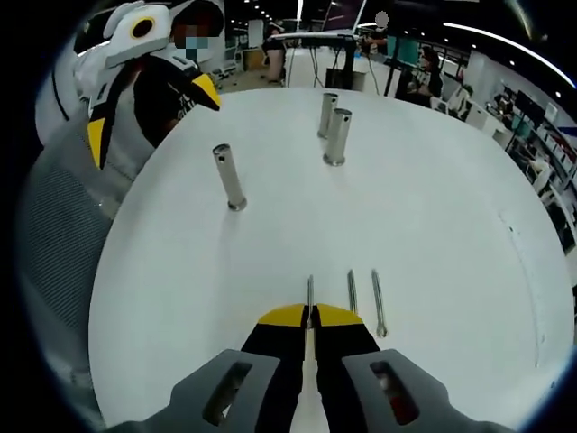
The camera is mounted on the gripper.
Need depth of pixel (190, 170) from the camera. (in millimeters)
206 millimeters
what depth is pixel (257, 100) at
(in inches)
14.0 inches
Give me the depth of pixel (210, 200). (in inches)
7.0 inches
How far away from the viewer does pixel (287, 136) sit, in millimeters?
252 millimeters
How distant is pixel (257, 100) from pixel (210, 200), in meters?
0.303 meters
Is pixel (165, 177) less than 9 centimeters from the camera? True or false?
False
